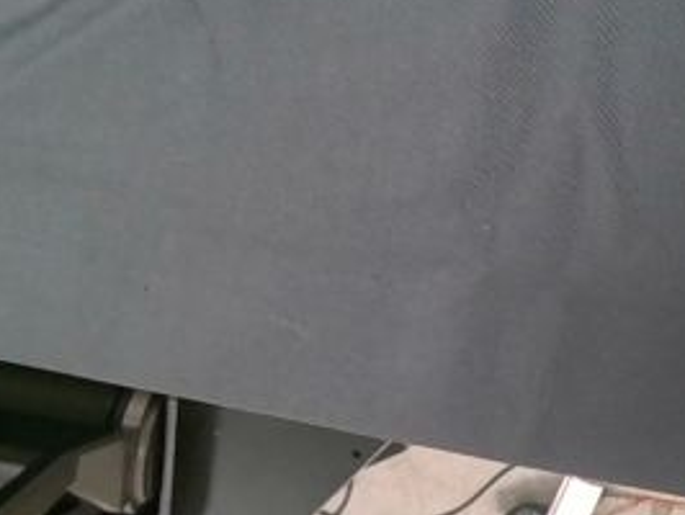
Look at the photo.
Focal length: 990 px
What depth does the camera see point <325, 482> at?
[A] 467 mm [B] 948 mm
[B]
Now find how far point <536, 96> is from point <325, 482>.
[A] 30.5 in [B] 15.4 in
[A]
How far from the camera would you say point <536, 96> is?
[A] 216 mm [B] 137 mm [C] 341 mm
[A]
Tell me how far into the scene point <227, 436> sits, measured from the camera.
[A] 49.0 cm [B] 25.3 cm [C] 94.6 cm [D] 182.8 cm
[C]
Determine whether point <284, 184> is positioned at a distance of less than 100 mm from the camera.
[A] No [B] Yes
[A]
